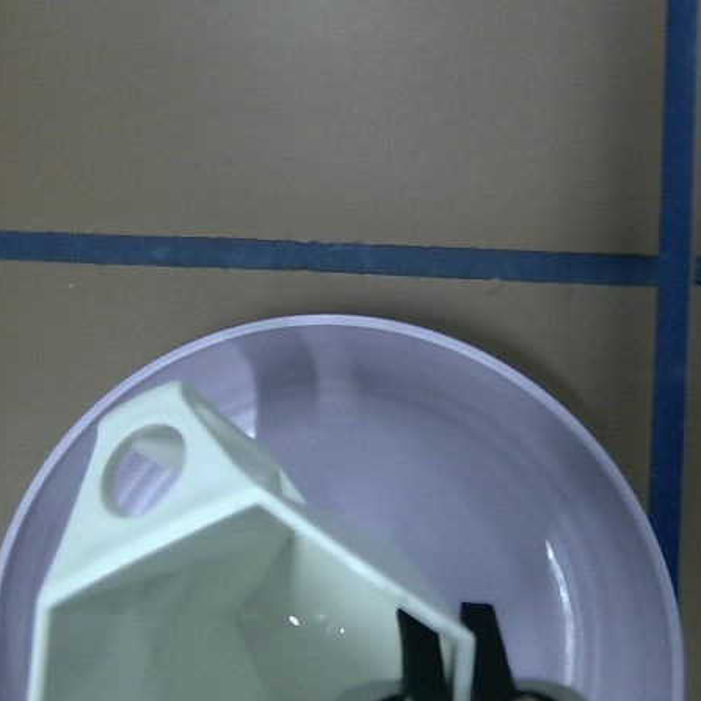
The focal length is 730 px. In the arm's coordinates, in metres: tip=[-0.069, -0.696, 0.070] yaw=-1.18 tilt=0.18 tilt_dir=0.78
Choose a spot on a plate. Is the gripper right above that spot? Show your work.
Plate: at (403, 432)
Where the gripper would land: (454, 578)
Gap right in the picture ≈ -0.015 m
Gap up in the picture ≈ 0.044 m
Picture right, in the arm's axes = (cos(yaw), sin(yaw)) = (cos(-1.18), sin(-1.18)) = (0.381, -0.925)
Picture up, in the arm's axes = (-sin(yaw), cos(yaw)) = (0.925, 0.381)
Move = gap right · picture right + gap up · picture up = -0.015 · (0.381, -0.925) + 0.044 · (0.925, 0.381) = (0.035, 0.031) m
Target = tip + move = (-0.069, -0.696) + (0.035, 0.031) = (-0.034, -0.665) m
Distance to move = √(0.035² + 0.031²) = 0.047 m
Lined up (within 0.02 m)? 0.047 ≥ 0.02, so no
